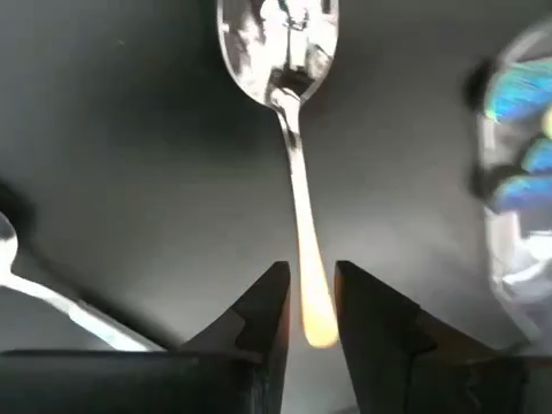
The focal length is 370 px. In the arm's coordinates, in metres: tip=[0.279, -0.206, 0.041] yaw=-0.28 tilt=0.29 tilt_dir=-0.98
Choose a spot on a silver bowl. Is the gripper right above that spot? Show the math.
Silver bowl: pixel (278, 40)
Spot straight below the gripper: (274, 198)
Gap right in the picture ≈ 0.000 m
Gap up in the picture ≈ 0.059 m
Picture right, in the arm's axes = (cos(yaw), sin(yaw)) = (cos(-0.28), sin(-0.28)) = (0.961, -0.276)
Picture up, in the arm's axes = (-sin(yaw), cos(yaw)) = (0.276, 0.961)
Move = gap right × picture right + gap up × picture up = 0.000 × (0.961, -0.276) + 0.059 × (0.276, 0.961) = (0.016, 0.057) m
Target = tip + move = (0.279, -0.206) + (0.016, 0.057) = (0.295, -0.149) m
Length of the move = √(0.016² + 0.057²) = 0.059 m
Lined up (within 0.02 m)? 0.059 ≥ 0.02, so no
